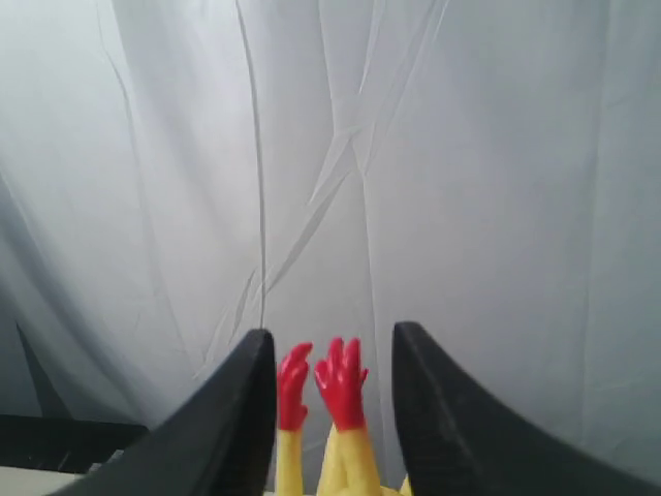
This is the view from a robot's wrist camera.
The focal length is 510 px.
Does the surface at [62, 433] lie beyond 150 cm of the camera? No.
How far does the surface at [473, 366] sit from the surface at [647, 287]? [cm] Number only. 20.8
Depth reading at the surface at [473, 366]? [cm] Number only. 62.3
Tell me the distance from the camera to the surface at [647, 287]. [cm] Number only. 54.2
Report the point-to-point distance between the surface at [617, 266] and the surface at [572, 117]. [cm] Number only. 16.6
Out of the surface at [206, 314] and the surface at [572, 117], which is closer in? surface at [572, 117]
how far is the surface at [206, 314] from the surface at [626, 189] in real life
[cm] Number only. 54.1
